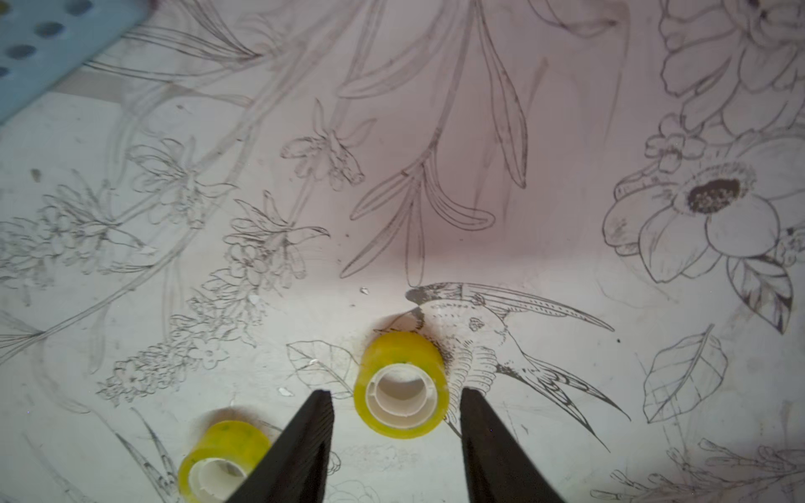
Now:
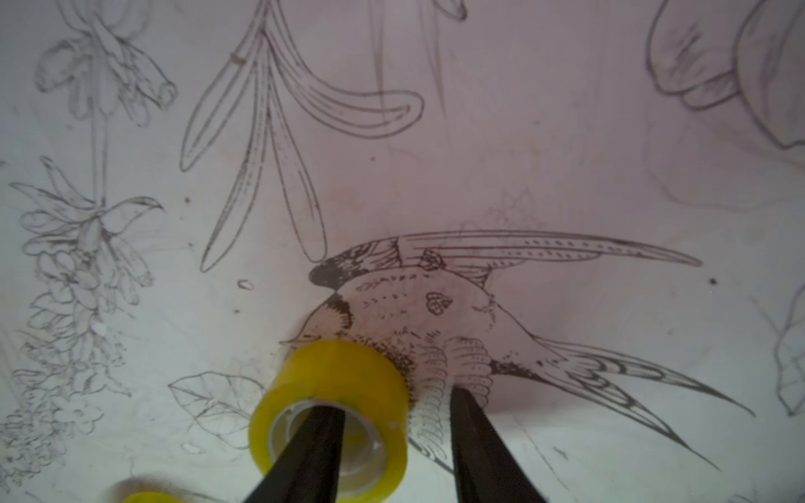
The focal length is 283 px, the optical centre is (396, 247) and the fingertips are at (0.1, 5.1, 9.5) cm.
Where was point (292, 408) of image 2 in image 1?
[387, 368]
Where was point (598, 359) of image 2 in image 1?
[555, 373]
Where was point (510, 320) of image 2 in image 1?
[513, 342]
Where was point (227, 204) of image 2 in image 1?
[370, 243]
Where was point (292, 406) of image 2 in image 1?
[389, 366]
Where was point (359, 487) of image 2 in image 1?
[411, 424]
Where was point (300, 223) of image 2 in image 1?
[410, 263]
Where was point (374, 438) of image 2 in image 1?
[430, 394]
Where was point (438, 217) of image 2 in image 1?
[488, 277]
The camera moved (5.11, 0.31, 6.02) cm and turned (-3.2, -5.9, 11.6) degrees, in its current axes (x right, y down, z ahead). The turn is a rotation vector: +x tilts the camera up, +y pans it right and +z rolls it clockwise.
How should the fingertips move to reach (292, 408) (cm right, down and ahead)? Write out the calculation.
In image 1: (387, 368)
Lens distortion: small
With the camera's turn undone = (387, 368) rotated by (3.2, 5.9, -11.6) degrees = (438, 347)
Shift in x = 438 - 292 = 146 px
Pixels from centre = 438 - 396 = 42 px
Depth = (focal length · move right - pixels from centre · move ahead) / shift = (283 · 5.11 - 42 · 6.02) / 146 = (1446.13 - 252.84) / 146 = 1193.29 / 146 = 8.2 cm
Right of the camera ≈ -3.0 cm
Down from the camera ≈ 4.4 cm
Offset = (right, down, depth) - fingertips = (-3.0, 4.4, 8.2) - (0.1, 5.1, 9.5) = (-3.1, -0.7, -1.3) cm
Between the fingers? maybe
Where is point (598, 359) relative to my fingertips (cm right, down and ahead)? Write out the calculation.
In image 1: (555, 373)
Lens distortion: small, but non-square pixels can throw off triangulation
Depth ≈ 8.8 cm
Right of the camera ≈ 6.3 cm
Down from the camera ≈ 3.3 cm
Offset = (right, down, depth) - fingertips = (6.3, 3.3, 8.8) - (0.1, 5.1, 9.5) = (6.2, -1.8, -0.7) cm
Between the fingers? no
